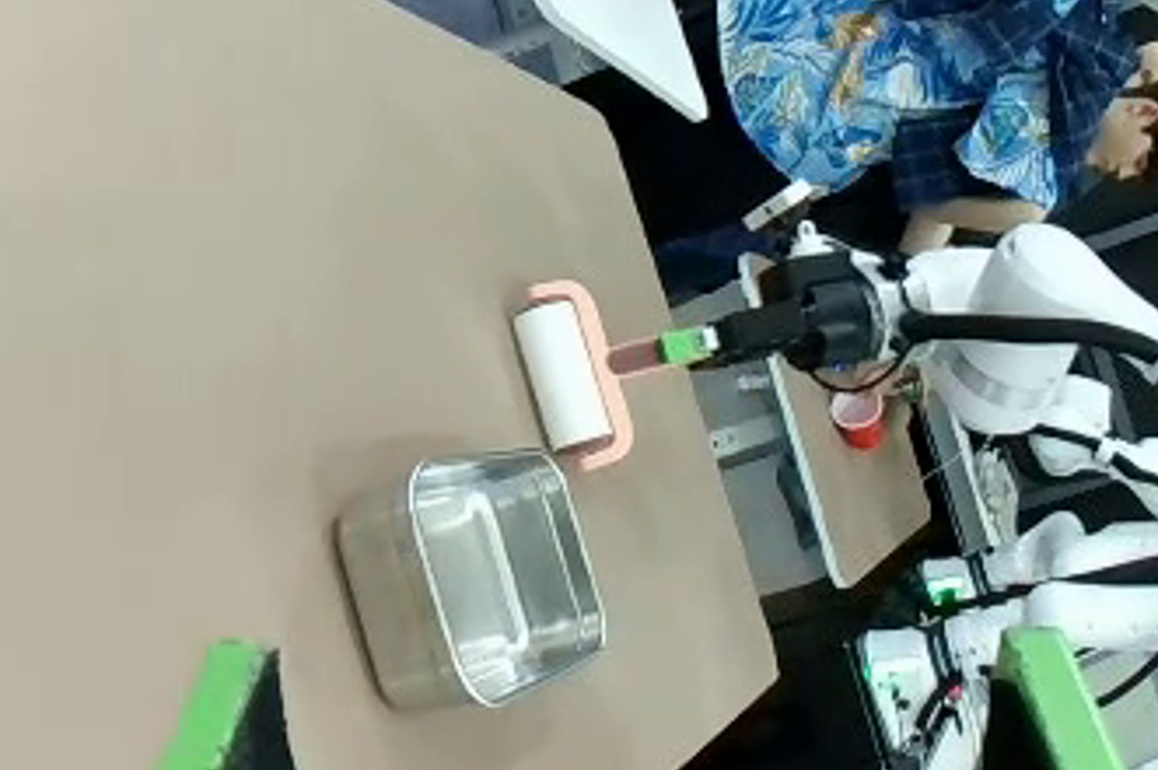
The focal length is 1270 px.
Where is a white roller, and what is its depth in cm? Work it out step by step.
Position in the image: (568, 397)
Edges: (541, 307), (582, 444)
Size in pixels = √((582 − 541)² + (444 − 307)²) = 143 px
Actual size ≈ 9.9 cm
Depth = focal length × actual size / size in pixels = 1270 × 9.9 / 143 = 87.9 cm
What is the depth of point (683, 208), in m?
2.158
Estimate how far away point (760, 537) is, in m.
2.178
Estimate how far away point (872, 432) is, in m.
2.531
